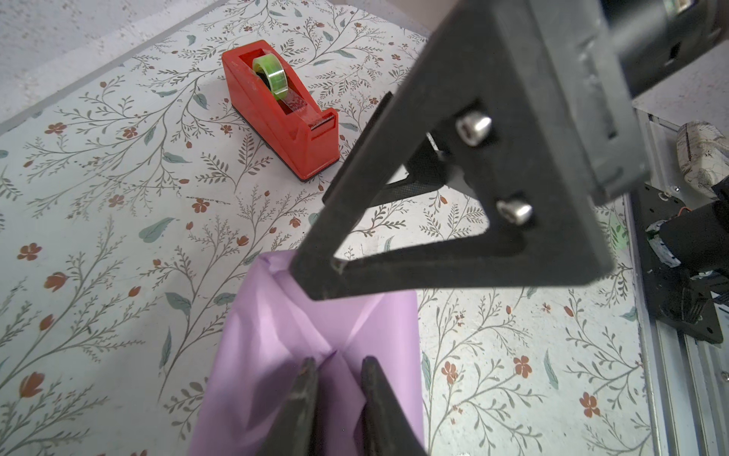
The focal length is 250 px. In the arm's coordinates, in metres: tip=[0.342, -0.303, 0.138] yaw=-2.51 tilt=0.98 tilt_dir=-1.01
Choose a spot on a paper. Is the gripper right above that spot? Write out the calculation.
Paper: pixel (315, 328)
Going straight down, the gripper lands at: (341, 372)
Offset right in the picture ≈ -0.010 m
Offset up in the picture ≈ 0.015 m
Picture right, in the arm's axes = (cos(yaw), sin(yaw)) = (cos(-2.51), sin(-2.51)) = (-0.807, -0.590)
Picture up, in the arm's axes = (-sin(yaw), cos(yaw)) = (0.590, -0.807)
Move = offset right · picture right + offset up · picture up = -0.010 · (-0.807, -0.590) + 0.015 · (0.590, -0.807) = (0.017, -0.006) m
Goal = tip + move = (0.342, -0.303) + (0.017, -0.006) = (0.359, -0.309) m
Distance to move = √(0.017² + (-0.006)²) = 0.018 m
Lined up (within 0.02 m)? 0.018 < 0.02, so yes
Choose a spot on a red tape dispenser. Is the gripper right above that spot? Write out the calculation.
Red tape dispenser: pixel (276, 110)
Going straight down, the gripper lands at: (341, 372)
Offset right in the picture ≈ -0.060 m
Offset up in the picture ≈ 0.230 m
Picture right, in the arm's axes = (cos(yaw), sin(yaw)) = (cos(-2.51), sin(-2.51)) = (-0.807, -0.590)
Picture up, in the arm's axes = (-sin(yaw), cos(yaw)) = (0.590, -0.807)
Move = offset right · picture right + offset up · picture up = -0.060 · (-0.807, -0.590) + 0.230 · (0.590, -0.807) = (0.184, -0.150) m
Goal = tip + move = (0.342, -0.303) + (0.184, -0.150) = (0.526, -0.453) m
Distance to move = √(0.184² + (-0.150)²) = 0.237 m
Lined up (within 0.02 m)? 0.237 ≥ 0.02, so no
